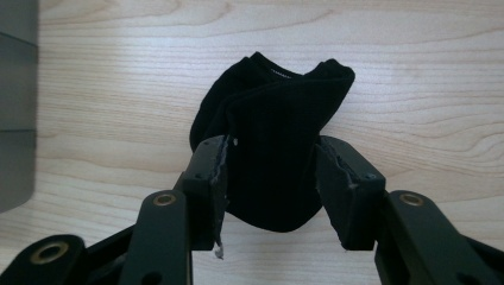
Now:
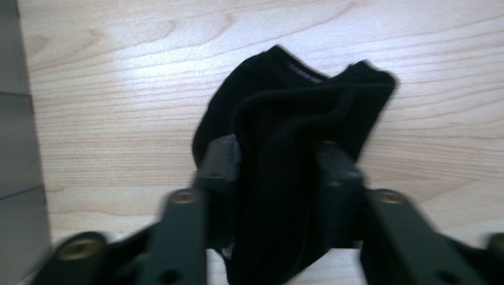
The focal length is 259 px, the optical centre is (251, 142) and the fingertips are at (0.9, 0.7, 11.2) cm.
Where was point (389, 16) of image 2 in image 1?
[357, 25]
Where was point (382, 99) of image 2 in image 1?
[343, 92]
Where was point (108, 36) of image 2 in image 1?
[119, 4]
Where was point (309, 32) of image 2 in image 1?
[293, 29]
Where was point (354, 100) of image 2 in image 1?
[321, 94]
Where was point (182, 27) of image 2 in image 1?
[186, 8]
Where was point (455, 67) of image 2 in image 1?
[405, 75]
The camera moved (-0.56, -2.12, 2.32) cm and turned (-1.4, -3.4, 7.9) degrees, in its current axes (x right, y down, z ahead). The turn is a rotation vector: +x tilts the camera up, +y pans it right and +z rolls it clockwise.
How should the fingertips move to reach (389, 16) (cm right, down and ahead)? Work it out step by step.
Same point in image 1: (357, 25)
Lens distortion: small
Corrected for the turn = (357, 25) rotated by (1.4, 3.4, -7.9) degrees = (358, -1)
Shift in x = 358 - 389 = -31 px
Pixels from centre = 358 - 251 = 107 px
Depth = (focal length · move right - pixels from centre · move ahead) / shift = (259 · (-0.56) - 107 · 2.32) / (-31) = (-145.04 - 248.24) / (-31) = -393.28 / (-31) = 12.7 cm
Right of the camera = (x - centre x) · depth / focal length = (389 - 251) · 12.7 / 259 = 6.8 cm
Down from the camera = (y - centre y) · depth / focal length = (16 - 142) · 12.7 / 259 = -6.2 cm
Offset = (right, down, depth) - fingertips = (6.8, -6.2, 12.7) - (0.9, 0.7, 11.2) = (5.9, -6.9, 1.5) cm
Between the fingers? no
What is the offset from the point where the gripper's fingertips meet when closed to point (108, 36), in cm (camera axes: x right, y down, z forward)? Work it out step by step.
Same point in image 1: (119, 4)
Lens distortion: small
Corrected for the turn = (119, 4) rotated by (1.4, 3.4, -7.9) degrees = (119, 18)
Shift in y = 18 - 36 = -18 px
Pixels from centre = 18 - 142 = -124 px
Depth = (focal length · move down - pixels from centre · move ahead) / shift = (259 · (-2.12) - (-124) · 2.32) / (-18) = (-549.08 - (-287.68)) / (-18) = -261.4 / (-18) = 14.5 cm
Right of the camera = (x - centre x) · depth / focal length = (108 - 251) · 14.5 / 259 = -8.0 cm
Down from the camera = (y - centre y) · depth / focal length = (36 - 142) · 14.5 / 259 = -5.9 cm
Offset = (right, down, depth) - fingertips = (-8.0, -5.9, 14.5) - (0.9, 0.7, 11.2) = (-8.9, -6.6, 3.3) cm
Between the fingers? no
